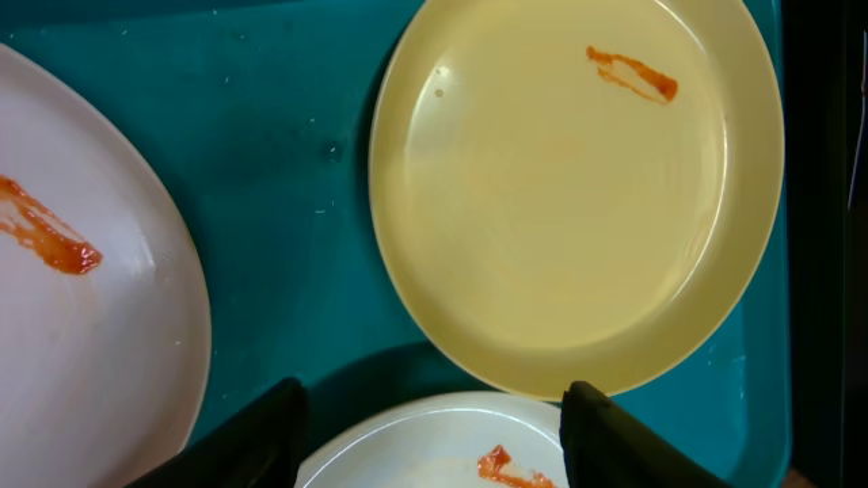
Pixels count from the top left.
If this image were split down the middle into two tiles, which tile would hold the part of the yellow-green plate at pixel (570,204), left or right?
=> right
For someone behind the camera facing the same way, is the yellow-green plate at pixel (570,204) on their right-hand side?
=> yes
